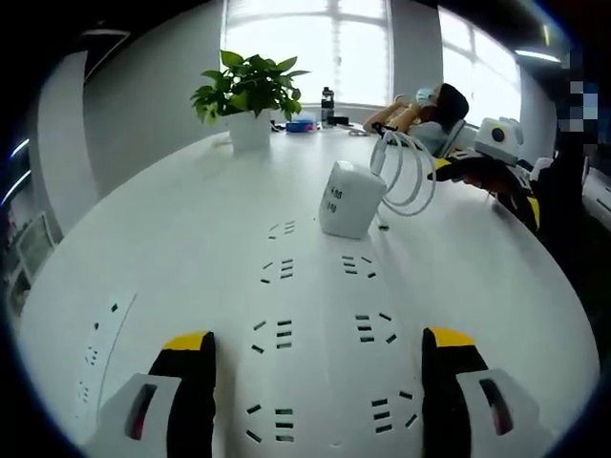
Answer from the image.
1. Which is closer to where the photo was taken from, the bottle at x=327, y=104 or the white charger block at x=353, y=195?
The white charger block sits closer.
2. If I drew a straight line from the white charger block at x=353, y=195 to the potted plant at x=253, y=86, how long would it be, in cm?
It comes to 54.5 cm.
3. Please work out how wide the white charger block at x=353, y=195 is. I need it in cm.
About 3.9 cm, judging by the image.
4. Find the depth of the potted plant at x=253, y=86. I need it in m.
It's roughly 0.435 m from the lens.
